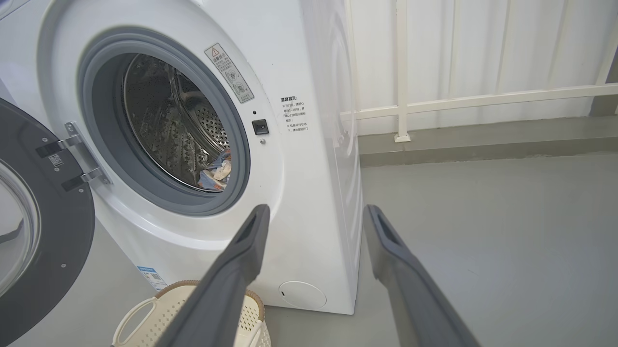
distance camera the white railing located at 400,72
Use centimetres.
around 93.6 centimetres
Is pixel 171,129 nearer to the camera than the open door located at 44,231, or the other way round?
the open door located at 44,231
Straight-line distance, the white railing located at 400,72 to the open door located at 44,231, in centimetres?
around 110.9 centimetres
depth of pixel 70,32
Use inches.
around 12.8 inches
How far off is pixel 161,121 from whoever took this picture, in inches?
around 24.8 inches
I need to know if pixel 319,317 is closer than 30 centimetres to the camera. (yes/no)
no
